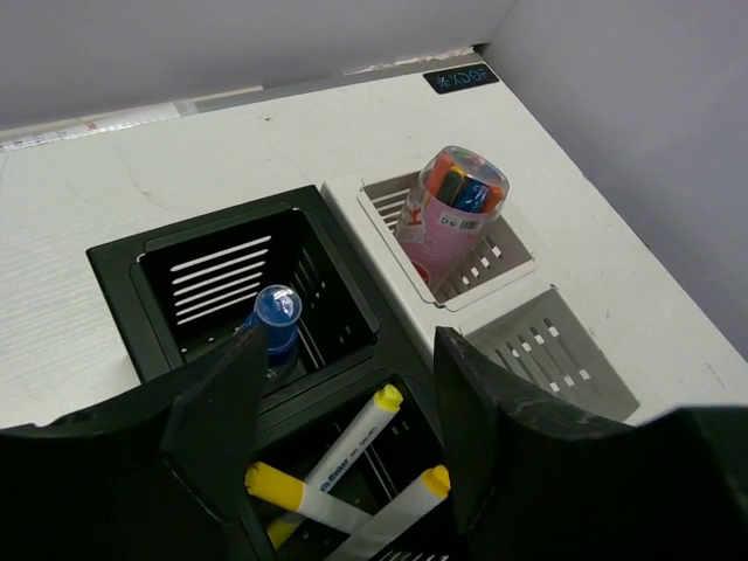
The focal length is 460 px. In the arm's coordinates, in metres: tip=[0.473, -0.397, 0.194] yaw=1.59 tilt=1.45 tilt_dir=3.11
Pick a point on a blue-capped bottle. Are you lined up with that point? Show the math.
Blue-capped bottle: at (276, 303)
Spot straight below the gripper: (315, 381)
Error right in the image ≈ -0.023 m
Error up in the image ≈ 0.018 m
Image right, in the arm's axes = (cos(yaw), sin(yaw)) = (cos(1.59), sin(1.59)) = (-0.019, 1.000)
Image up, in the arm's axes = (-sin(yaw), cos(yaw)) = (-1.000, -0.019)
Move = error right · image right + error up · image up = -0.023 · (-0.019, 1.000) + 0.018 · (-1.000, -0.019) = (-0.018, -0.023) m
Goal = tip + move = (0.473, -0.397) + (-0.018, -0.023) = (0.455, -0.420) m
Length of the move = √((-0.018)² + (-0.023)²) = 0.029 m
Lined up (within 0.02 m)? 0.029 ≥ 0.02, so no
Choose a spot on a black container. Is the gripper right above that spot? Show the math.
Black container: at (180, 283)
Spot straight below the gripper: (315, 381)
Error right in the image ≈ -0.063 m
Error up in the image ≈ 0.052 m
Image right, in the arm's axes = (cos(yaw), sin(yaw)) = (cos(1.59), sin(1.59)) = (-0.019, 1.000)
Image up, in the arm's axes = (-sin(yaw), cos(yaw)) = (-1.000, -0.019)
Move = error right · image right + error up · image up = -0.063 · (-0.019, 1.000) + 0.052 · (-1.000, -0.019) = (-0.051, -0.064) m
Goal = tip + move = (0.473, -0.397) + (-0.051, -0.064) = (0.422, -0.461) m
Length of the move = √((-0.051)² + (-0.064)²) = 0.082 m
Lined up (within 0.02 m)? 0.082 ≥ 0.02, so no
